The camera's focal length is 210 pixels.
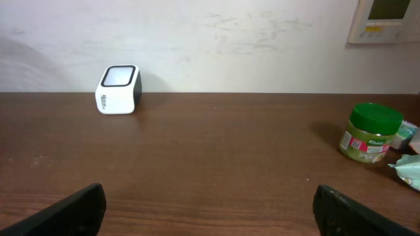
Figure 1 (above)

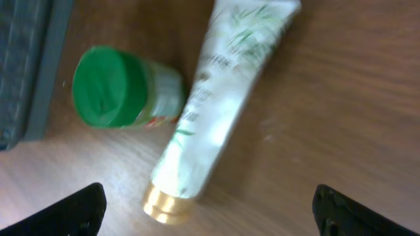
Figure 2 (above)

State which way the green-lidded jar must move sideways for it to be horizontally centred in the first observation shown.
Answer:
left
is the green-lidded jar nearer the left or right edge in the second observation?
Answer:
left
